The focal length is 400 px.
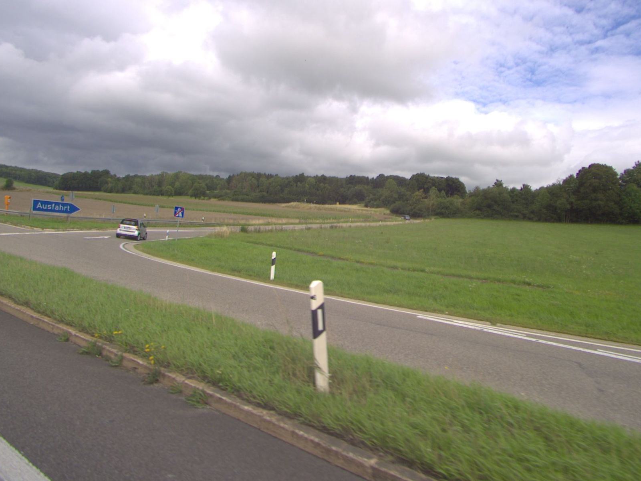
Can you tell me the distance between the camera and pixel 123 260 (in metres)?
15.4

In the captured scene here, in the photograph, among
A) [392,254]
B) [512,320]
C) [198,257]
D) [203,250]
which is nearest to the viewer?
[512,320]

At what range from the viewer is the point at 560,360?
663cm

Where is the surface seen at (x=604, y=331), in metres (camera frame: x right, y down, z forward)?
(7.37, 2.27, 9.75)

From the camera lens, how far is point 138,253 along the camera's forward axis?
20.1 metres

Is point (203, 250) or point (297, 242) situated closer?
point (203, 250)

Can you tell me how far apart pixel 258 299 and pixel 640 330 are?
32.4 feet

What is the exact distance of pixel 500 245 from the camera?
152 ft

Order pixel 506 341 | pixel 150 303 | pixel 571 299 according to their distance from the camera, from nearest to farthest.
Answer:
1. pixel 150 303
2. pixel 506 341
3. pixel 571 299

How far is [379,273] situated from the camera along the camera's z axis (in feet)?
56.3

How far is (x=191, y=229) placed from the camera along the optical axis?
4887cm

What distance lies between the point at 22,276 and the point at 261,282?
7.08m

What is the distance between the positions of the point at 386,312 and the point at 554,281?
13133 millimetres

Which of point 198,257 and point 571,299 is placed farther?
point 198,257

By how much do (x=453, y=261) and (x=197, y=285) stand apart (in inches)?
771

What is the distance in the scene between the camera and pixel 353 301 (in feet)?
37.1

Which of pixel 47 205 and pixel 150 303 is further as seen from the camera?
pixel 47 205

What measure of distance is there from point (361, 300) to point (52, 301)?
25.8 feet

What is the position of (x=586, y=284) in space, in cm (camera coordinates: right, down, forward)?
(1292, 204, 1841)

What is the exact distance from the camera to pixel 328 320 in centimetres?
793

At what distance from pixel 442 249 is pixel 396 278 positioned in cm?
2219

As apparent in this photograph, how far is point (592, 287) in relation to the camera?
17.4 metres

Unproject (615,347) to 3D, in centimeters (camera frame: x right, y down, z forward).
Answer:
(650, 227, 825)
